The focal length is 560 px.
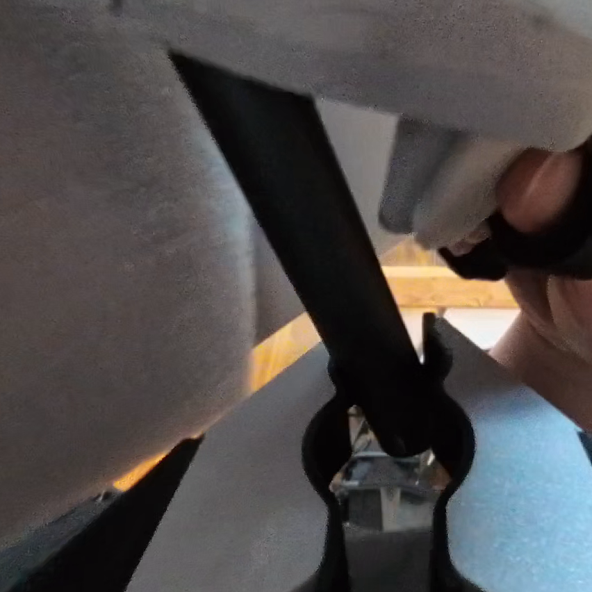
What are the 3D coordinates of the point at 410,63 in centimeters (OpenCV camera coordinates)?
(1.5, -2.8, 7.2)

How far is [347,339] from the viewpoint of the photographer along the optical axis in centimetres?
10.4

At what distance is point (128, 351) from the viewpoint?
10.6 centimetres

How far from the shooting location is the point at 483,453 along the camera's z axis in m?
0.084

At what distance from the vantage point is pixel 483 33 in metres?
0.072

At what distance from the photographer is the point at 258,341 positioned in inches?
6.00

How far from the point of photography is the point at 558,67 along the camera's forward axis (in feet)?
0.241

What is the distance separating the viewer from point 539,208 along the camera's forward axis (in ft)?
0.360

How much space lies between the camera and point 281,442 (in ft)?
0.305

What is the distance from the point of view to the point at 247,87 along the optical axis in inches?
3.20
